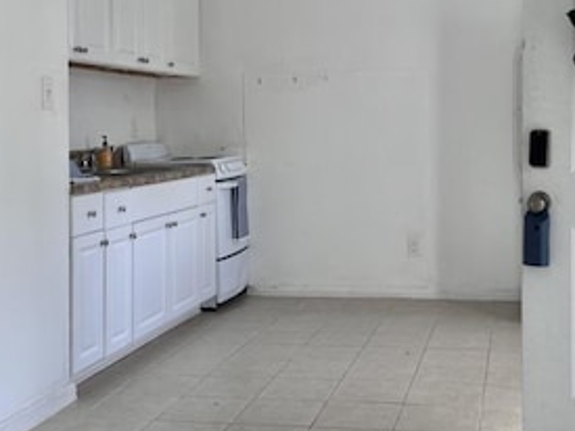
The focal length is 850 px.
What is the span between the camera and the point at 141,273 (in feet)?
14.6

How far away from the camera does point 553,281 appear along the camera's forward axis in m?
2.81

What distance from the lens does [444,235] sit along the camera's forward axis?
566cm

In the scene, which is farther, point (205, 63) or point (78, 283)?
point (205, 63)

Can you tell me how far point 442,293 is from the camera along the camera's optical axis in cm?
570

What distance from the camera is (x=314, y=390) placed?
385cm

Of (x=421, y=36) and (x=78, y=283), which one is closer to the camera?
(x=78, y=283)

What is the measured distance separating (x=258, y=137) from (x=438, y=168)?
1.27m

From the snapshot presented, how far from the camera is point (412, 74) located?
18.4 feet

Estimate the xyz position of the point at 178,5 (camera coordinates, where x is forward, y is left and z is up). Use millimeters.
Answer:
(5612, 717, 1396)

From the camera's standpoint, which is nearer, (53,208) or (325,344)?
(53,208)

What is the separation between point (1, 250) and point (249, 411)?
3.92 feet

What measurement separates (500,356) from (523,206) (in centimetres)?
164

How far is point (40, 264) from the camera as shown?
3505mm

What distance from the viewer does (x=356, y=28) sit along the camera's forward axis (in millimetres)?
5687

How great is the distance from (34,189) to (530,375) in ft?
6.60

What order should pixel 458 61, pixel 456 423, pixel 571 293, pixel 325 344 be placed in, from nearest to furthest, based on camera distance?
pixel 571 293, pixel 456 423, pixel 325 344, pixel 458 61

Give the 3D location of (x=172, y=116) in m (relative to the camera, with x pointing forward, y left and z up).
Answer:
(6.09, 0.81, 0.71)

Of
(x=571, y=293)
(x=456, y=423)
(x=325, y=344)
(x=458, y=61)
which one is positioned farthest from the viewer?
(x=458, y=61)

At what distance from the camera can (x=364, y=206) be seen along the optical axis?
579 centimetres

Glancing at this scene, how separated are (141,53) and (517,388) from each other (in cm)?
285

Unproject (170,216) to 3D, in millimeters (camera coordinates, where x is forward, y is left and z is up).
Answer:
(4769, 644, -1)

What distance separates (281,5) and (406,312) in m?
2.25
